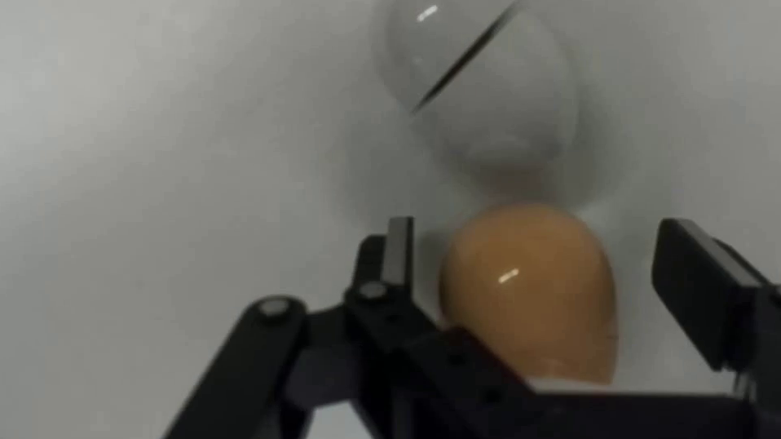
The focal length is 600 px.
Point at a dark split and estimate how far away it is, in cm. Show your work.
Pixel: (464, 61)
Edges: (412, 112), (517, 5)
Size in the image = sqrt((517 - 412)^2 + (112 - 5)^2) = 150 px
Actual size: about 3.4 cm
Depth = focal length * actual size / size in the image = 600 * 3.4 / 150 = 13.6 cm
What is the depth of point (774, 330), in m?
0.107
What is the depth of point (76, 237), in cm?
18.0
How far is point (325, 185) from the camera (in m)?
0.175
